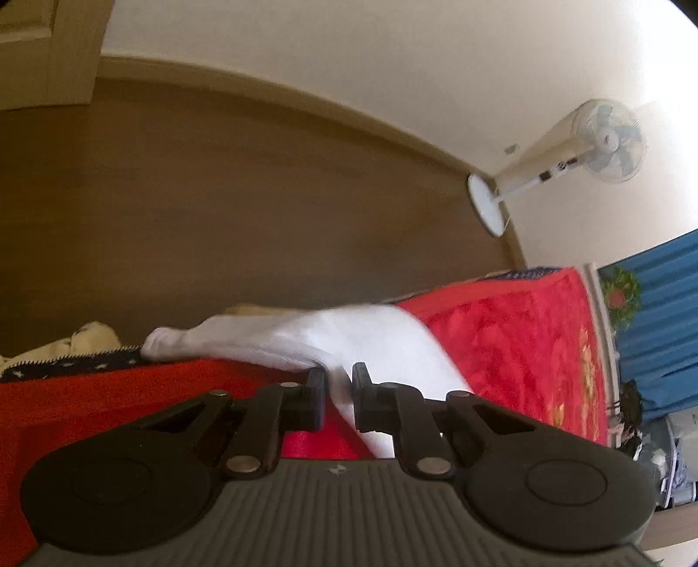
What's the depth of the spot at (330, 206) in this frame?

954 mm

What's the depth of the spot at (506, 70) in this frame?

886 mm

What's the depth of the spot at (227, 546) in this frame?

37 mm

